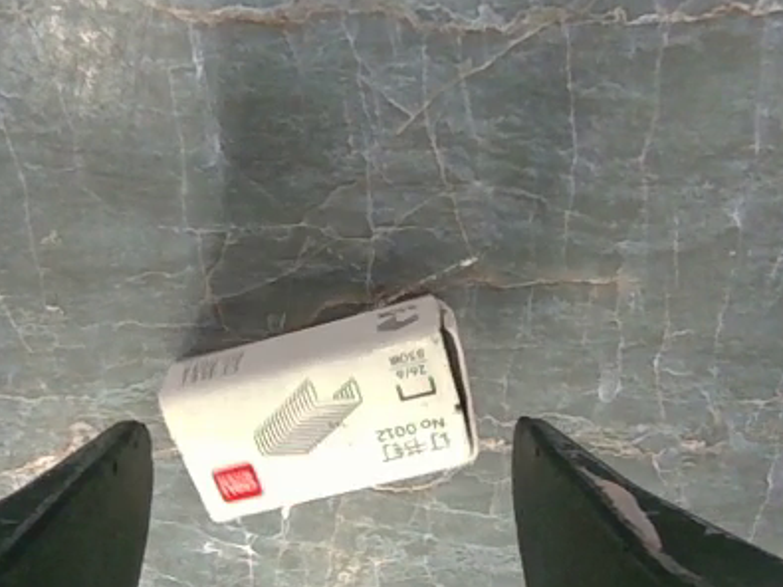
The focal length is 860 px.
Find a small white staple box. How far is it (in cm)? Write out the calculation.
Position in the image: (316, 413)
Endpoints: (176, 447), (465, 375)
Span in pixels = sqrt((465 - 176)^2 + (447 - 375)^2) = 298 px
True span: about 5.5 cm
Distance from the camera = focal length * true span / span in pixels = 860 * 5.5 / 298 = 15.9 cm
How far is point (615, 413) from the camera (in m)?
0.18
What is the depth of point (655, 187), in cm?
15.6
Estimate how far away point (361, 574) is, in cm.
19.9
